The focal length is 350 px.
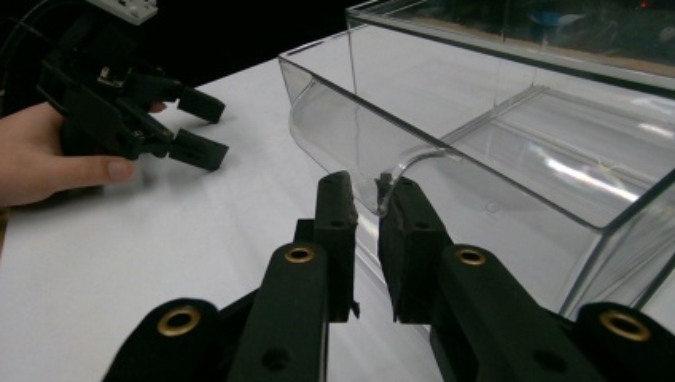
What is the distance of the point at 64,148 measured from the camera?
274mm

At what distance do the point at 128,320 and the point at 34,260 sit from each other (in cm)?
10.9

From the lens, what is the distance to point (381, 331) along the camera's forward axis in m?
0.165

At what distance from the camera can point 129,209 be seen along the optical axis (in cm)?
26.6

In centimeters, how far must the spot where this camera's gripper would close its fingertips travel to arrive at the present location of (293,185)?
15.4

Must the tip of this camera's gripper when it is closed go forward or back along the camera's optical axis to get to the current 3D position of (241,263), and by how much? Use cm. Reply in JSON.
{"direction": "forward", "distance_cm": 9.7}

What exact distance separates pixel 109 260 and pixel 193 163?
90 millimetres

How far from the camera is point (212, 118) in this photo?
350 millimetres

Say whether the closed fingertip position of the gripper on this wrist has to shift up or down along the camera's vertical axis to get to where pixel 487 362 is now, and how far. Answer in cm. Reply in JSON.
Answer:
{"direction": "down", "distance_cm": 2.0}

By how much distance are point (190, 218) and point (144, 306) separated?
0.069 meters

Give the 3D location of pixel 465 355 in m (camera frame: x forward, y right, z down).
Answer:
(0.067, 0.025, 0.032)

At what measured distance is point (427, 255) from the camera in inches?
3.03

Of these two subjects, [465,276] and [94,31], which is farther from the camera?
[94,31]

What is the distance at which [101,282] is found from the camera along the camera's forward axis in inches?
8.42

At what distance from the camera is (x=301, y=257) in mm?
73

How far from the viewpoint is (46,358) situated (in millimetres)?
180

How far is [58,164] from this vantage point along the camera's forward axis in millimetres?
251

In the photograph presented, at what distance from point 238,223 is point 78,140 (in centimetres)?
15.2

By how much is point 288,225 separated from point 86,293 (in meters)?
0.129

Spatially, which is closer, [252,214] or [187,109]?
[252,214]

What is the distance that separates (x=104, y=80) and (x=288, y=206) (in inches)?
6.25

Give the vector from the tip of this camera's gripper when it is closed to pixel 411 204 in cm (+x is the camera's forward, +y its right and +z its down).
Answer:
(-2.6, 1.0, -0.3)

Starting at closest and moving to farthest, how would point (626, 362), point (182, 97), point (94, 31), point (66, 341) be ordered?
point (626, 362) → point (66, 341) → point (94, 31) → point (182, 97)

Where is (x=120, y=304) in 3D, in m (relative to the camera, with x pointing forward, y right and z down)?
(0.199, -0.125, 0.066)

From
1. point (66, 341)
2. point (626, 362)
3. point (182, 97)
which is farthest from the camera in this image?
point (182, 97)

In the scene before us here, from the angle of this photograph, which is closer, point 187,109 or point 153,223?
point 153,223

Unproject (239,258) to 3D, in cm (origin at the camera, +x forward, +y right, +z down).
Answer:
(21.2, -6.0, 4.2)
